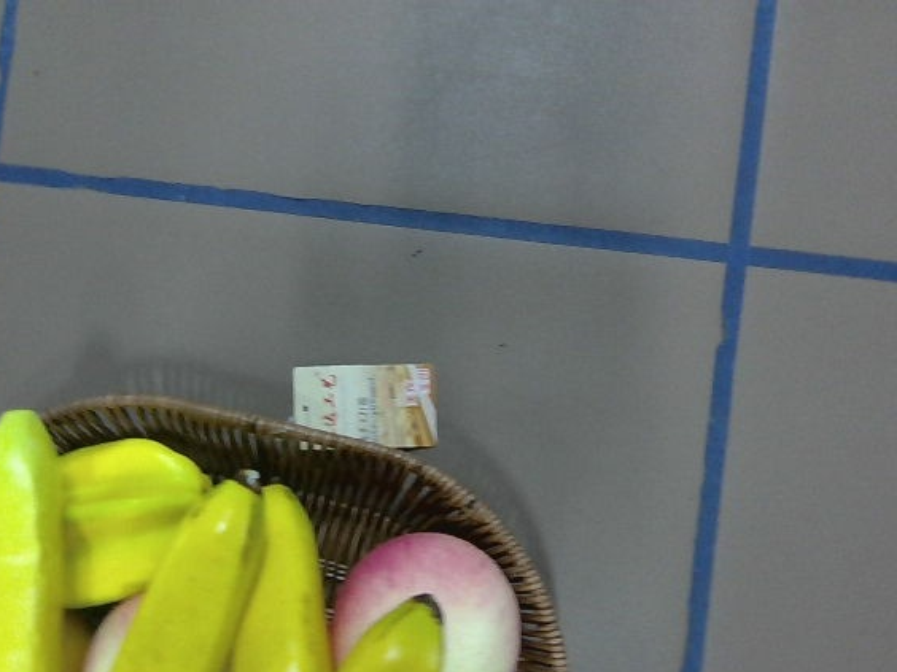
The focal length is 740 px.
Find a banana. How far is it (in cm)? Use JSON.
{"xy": [283, 652], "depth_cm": 28.9}
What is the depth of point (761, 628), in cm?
35.8
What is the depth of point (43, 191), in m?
0.404
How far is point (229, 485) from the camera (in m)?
0.297
